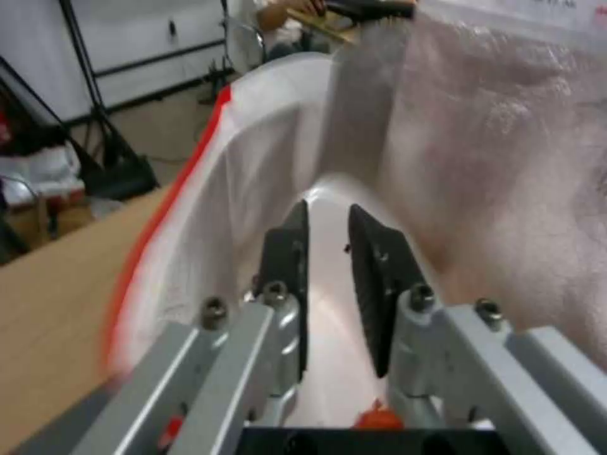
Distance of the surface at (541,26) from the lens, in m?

0.224 m.

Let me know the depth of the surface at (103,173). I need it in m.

1.793 m.

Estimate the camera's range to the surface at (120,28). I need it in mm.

2308 mm.

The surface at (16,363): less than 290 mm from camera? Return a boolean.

False

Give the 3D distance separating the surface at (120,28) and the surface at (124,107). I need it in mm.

462 mm.

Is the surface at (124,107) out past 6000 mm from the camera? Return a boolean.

False

